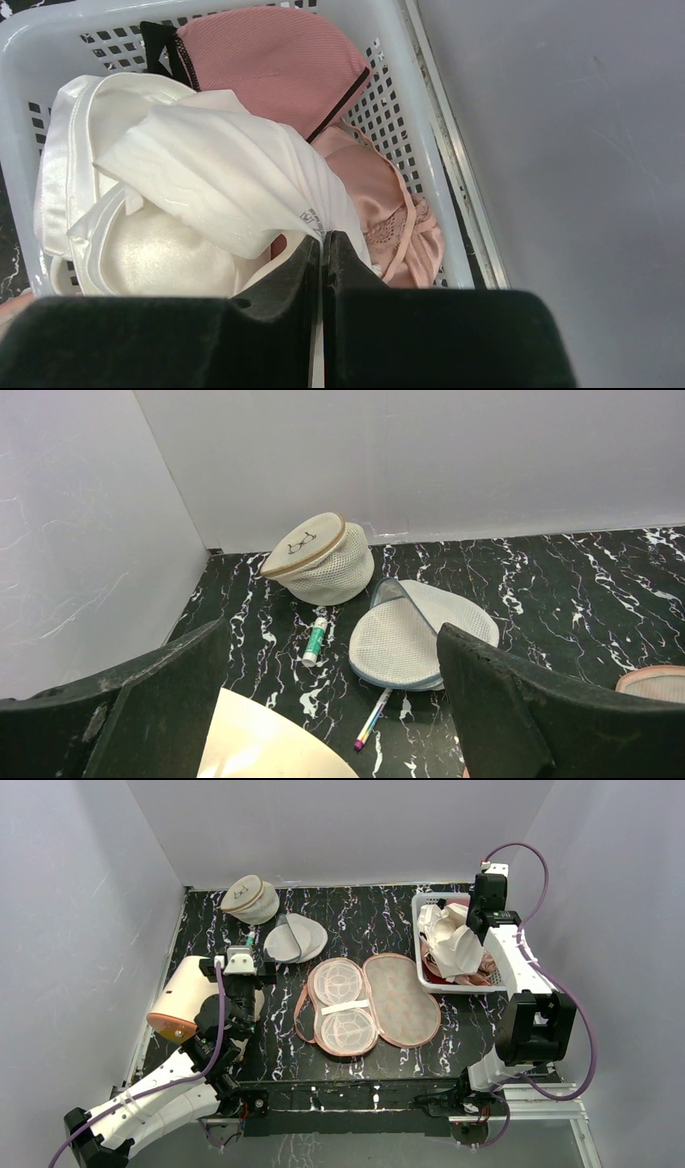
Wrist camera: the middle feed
For the fingertips, which is closer: the green tube at (315, 641) or the pen at (371, 718)?
Answer:
pen
